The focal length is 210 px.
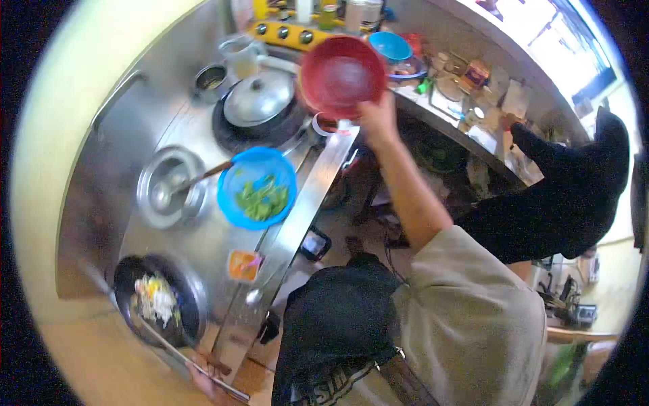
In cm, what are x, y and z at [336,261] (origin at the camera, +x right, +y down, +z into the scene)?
(4.2, 37.6, 124.4)

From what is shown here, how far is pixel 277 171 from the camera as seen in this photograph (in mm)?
656

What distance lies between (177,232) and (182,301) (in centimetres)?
24.2

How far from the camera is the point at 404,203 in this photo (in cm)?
38.2

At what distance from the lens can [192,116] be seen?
29.17 inches

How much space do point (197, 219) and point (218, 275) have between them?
0.202 metres

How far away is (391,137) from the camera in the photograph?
14.91 inches

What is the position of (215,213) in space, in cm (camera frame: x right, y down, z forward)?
(-40.5, 4.5, 65.3)

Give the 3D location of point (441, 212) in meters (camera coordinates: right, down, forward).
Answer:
(0.205, 0.021, 0.346)

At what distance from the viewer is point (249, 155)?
609 mm

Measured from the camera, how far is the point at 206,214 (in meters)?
0.630

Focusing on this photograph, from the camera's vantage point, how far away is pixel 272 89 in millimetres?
596

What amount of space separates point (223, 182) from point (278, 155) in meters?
0.199

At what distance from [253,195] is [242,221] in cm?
11.4

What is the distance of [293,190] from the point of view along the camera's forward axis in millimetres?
570

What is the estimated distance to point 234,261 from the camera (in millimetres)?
591
